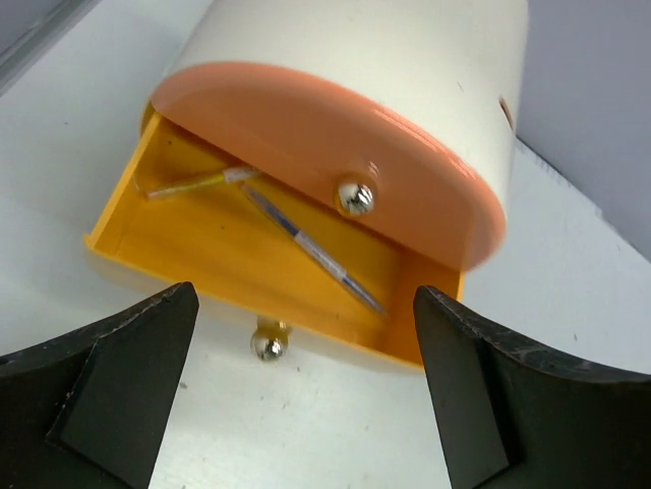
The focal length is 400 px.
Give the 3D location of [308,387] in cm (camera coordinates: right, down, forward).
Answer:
(-0.9, 13.4, 38.5)

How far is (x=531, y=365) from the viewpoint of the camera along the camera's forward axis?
74 millimetres

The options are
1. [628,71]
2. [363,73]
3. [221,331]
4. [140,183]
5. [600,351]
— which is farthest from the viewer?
[600,351]

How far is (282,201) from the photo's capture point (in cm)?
30.6

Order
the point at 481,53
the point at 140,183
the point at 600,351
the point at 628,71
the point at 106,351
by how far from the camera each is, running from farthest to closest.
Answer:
1. the point at 600,351
2. the point at 628,71
3. the point at 140,183
4. the point at 481,53
5. the point at 106,351

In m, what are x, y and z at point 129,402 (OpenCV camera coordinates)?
(-0.048, 0.039, 0.101)

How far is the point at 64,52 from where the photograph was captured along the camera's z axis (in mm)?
358

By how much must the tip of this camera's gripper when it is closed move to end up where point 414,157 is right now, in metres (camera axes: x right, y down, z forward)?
(0.049, -0.057, 0.029)

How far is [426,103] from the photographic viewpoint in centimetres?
17.6

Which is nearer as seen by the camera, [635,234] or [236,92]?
[236,92]

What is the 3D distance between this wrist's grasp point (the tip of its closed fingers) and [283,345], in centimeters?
9.9

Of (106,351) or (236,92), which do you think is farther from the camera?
(236,92)

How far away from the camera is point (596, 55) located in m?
0.48

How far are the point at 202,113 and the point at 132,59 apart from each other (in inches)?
9.99

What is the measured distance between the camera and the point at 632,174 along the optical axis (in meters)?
0.60

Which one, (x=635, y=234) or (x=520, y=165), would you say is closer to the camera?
(x=520, y=165)

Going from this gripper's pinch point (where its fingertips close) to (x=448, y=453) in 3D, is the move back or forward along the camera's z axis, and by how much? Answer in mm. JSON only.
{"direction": "back", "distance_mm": 37}

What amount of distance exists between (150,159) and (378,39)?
5.61 inches

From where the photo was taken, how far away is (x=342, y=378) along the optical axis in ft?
1.32

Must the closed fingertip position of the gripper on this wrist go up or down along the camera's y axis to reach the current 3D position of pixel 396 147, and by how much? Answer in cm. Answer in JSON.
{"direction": "up", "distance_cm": 6.1}

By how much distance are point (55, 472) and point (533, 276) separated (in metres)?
0.59

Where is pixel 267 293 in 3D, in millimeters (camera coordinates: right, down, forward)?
(-36, 32, 285)

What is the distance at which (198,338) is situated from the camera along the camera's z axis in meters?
0.35

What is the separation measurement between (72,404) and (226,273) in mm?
199

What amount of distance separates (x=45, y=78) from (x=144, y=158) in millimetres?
222

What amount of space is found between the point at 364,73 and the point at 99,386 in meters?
0.15

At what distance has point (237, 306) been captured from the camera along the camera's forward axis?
20.3 cm
